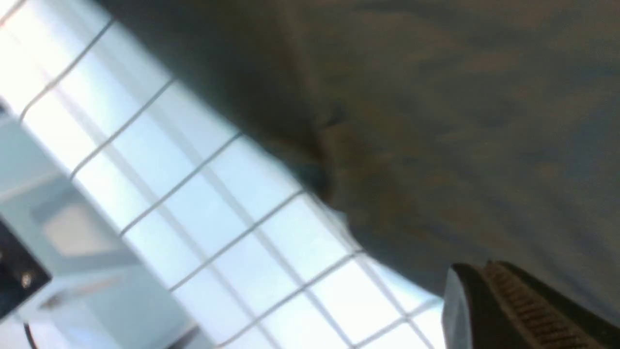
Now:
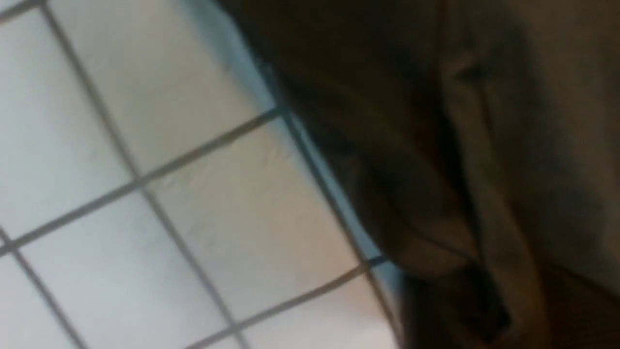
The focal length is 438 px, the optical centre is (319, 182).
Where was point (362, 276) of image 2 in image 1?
[306, 194]
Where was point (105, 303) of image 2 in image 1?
[208, 225]
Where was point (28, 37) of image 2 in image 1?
[162, 122]
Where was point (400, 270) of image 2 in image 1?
on the gripper
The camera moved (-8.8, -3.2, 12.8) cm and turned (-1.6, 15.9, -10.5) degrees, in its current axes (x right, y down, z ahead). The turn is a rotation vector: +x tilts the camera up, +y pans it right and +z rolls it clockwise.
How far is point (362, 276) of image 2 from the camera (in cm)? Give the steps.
Same point in image 1: (306, 194)
Lens distortion: small
With the camera's turn undone = (306, 194) rotated by (1.6, -15.9, 10.5) degrees = (180, 168)
Shift in x = 180 - 362 = -182 px
Pixels from centre = 180 - 319 = -139 px
Depth = (focal length * move right - pixels from centre * move ahead) / shift = (438 * (-8.8) - (-139) * 12.8) / (-182) = (-3854.4 - (-1779.2)) / (-182) = -2075.2 / (-182) = 11.4 cm
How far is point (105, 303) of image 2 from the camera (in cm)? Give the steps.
Same point in image 1: (208, 225)
Lens distortion: small
With the camera's turn undone = (208, 225) rotated by (1.6, -15.9, 10.5) degrees = (60, 182)
Shift in y = 182 - 303 = -121 px
Pixels from centre = 182 - 182 = 0 px
Depth = (focal length * move down - pixels from centre * move ahead) / shift = (438 * (-3.2) - 0 * 12.8) / (-121) = (-1401.6 - 0) / (-121) = -1401.6 / (-121) = 11.6 cm
